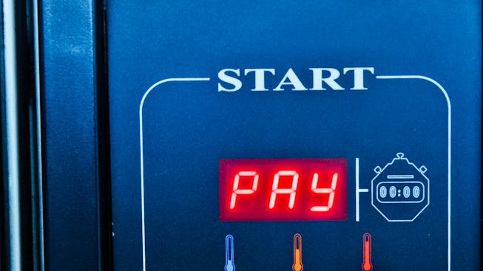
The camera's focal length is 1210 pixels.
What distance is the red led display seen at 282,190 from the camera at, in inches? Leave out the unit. 14.3
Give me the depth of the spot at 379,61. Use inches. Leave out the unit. 14.2
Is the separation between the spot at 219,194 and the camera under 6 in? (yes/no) no
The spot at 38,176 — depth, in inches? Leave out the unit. 14.7
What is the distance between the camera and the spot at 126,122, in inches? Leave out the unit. 14.3
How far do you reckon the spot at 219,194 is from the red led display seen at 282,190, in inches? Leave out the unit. 0.8
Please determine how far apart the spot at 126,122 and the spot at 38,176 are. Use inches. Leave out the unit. 1.3
